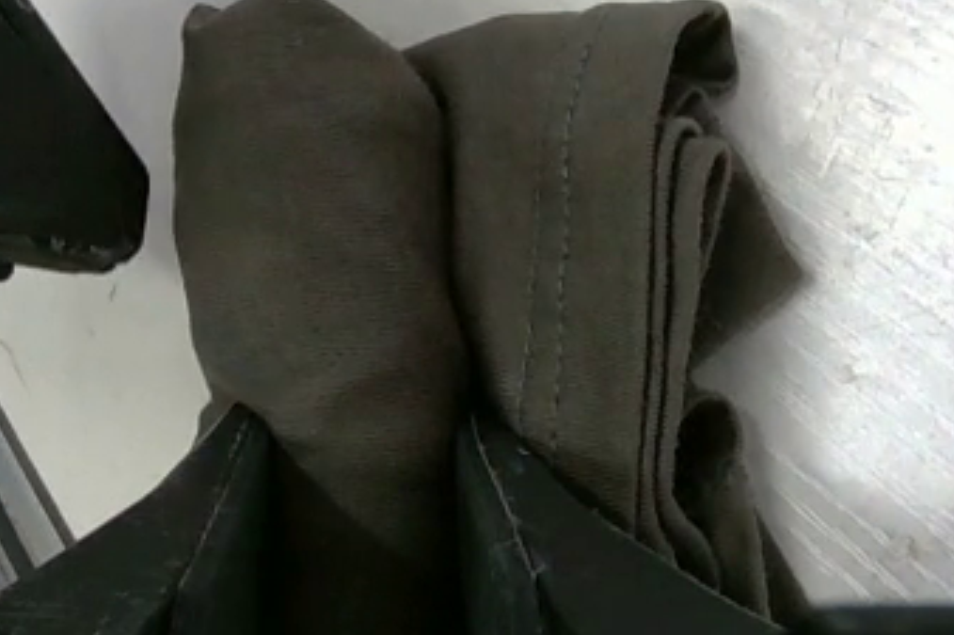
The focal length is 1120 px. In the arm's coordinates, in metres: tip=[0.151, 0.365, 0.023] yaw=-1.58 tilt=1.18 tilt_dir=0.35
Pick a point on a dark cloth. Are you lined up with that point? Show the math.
Dark cloth: pixel (509, 215)
Where the gripper would land if lowered vertically: (347, 415)
Error right in the image ≈ 0.027 m
Error up in the image ≈ 0.022 m
Image right, in the arm's axes = (cos(yaw), sin(yaw)) = (cos(-1.58), sin(-1.58)) = (-0.009, -1.000)
Image up, in the arm's axes = (-sin(yaw), cos(yaw)) = (1.000, -0.009)
Move = error right · image right + error up · image up = 0.027 · (-0.009, -1.000) + 0.022 · (1.000, -0.009) = (0.022, -0.027) m
New position = tip + move = (0.151, 0.365) + (0.022, -0.027) = (0.173, 0.338) m
Length of the move = √(0.022² + (-0.027)²) = 0.035 m
Lined up (within 0.02 m)? 0.035 ≥ 0.02, so no
